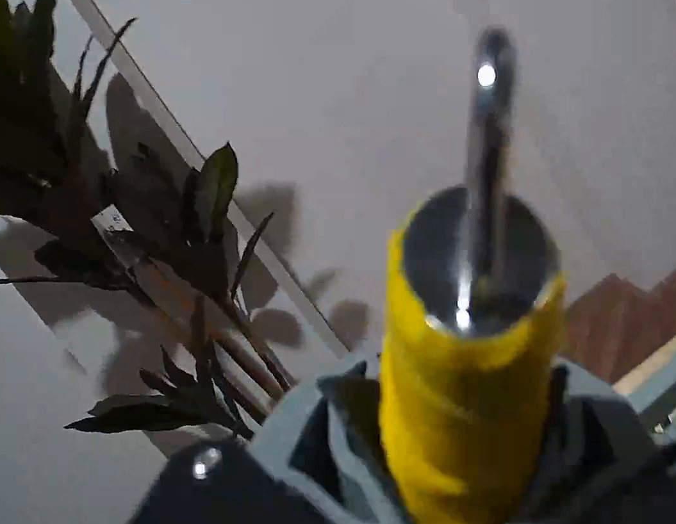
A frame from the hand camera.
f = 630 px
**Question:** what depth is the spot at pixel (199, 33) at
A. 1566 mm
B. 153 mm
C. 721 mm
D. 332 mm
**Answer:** A. 1566 mm

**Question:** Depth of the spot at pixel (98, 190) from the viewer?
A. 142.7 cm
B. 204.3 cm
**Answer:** A. 142.7 cm

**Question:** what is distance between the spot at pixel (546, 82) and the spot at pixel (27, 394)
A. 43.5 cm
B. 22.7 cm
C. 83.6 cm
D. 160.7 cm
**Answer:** D. 160.7 cm

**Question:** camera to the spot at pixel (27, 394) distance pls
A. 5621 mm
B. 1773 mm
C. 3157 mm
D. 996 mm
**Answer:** B. 1773 mm

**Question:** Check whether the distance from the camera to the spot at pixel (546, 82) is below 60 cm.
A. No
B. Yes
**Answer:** A. No

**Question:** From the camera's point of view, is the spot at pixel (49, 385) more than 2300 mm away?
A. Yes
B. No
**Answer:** B. No

